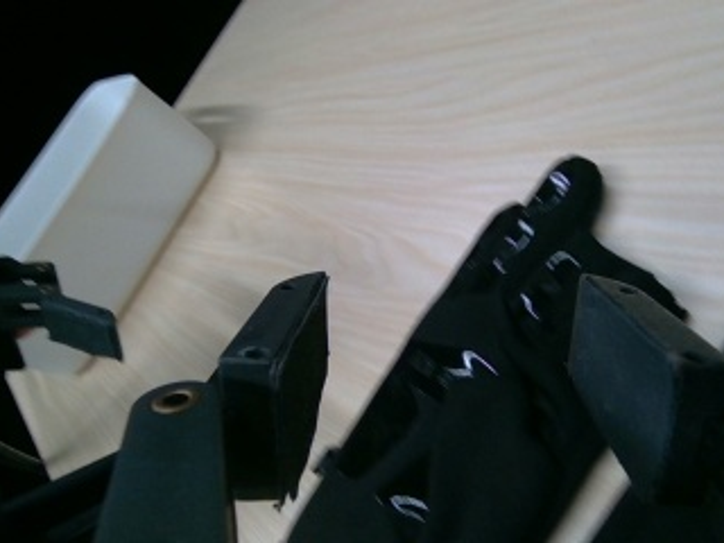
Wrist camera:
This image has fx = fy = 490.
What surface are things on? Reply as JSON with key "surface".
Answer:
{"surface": "pale wood-grain tabletop"}
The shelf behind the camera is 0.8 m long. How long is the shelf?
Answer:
The shelf is 0.8 m long.
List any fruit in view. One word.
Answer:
None
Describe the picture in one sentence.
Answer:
A black, glove-like item with shiny pale marks lies near dark gripper jaws on a pale wood-grain surface, with a white box-like object at the left.
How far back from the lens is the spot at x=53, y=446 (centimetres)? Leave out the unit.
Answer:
45.3
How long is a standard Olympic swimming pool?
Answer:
A standard Olympic swimming pool is 50 metres long.
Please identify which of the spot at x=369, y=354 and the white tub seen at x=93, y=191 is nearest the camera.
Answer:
spot at x=369, y=354
